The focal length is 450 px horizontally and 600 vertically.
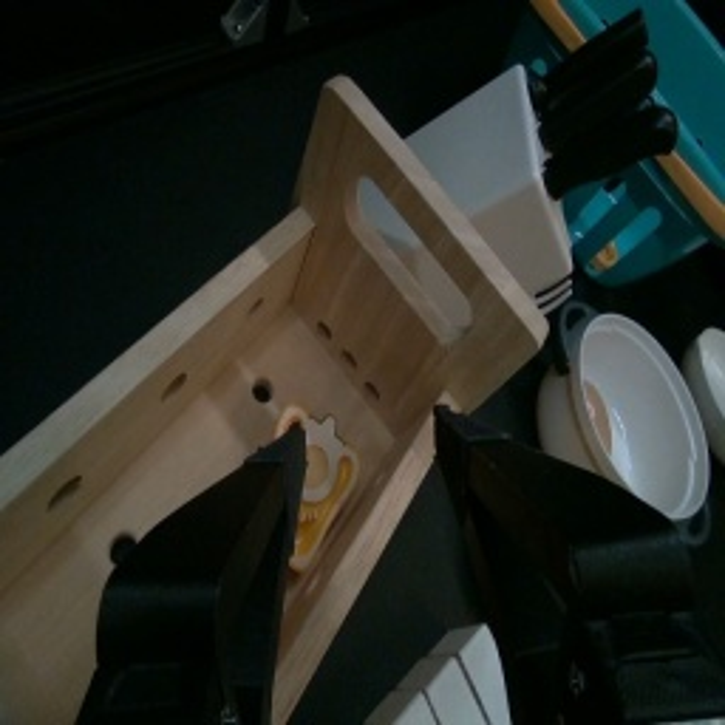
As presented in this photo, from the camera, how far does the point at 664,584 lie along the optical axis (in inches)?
2.82

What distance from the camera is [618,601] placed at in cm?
7.1

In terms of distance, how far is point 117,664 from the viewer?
68 mm

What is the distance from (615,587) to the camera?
0.234 feet

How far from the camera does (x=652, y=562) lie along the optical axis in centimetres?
7.2

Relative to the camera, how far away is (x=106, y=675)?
0.068 meters
